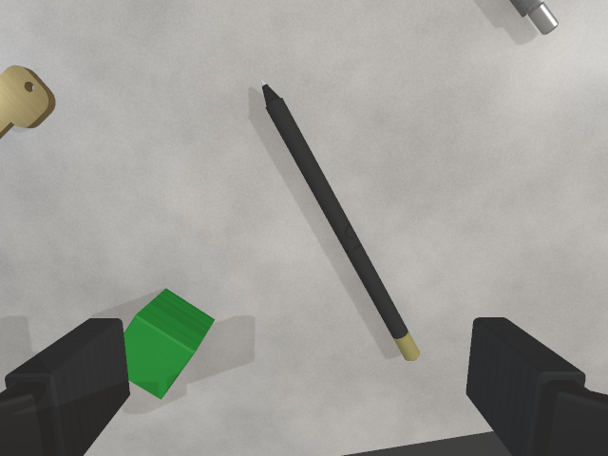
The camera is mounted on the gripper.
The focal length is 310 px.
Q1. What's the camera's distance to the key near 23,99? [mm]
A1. 128mm

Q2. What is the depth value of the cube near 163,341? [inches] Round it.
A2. 5in

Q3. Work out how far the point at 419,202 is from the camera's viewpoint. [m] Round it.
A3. 0.14m

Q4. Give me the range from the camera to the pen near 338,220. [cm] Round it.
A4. 13cm

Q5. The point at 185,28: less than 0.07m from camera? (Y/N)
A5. N

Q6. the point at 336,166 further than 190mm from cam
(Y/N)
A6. N

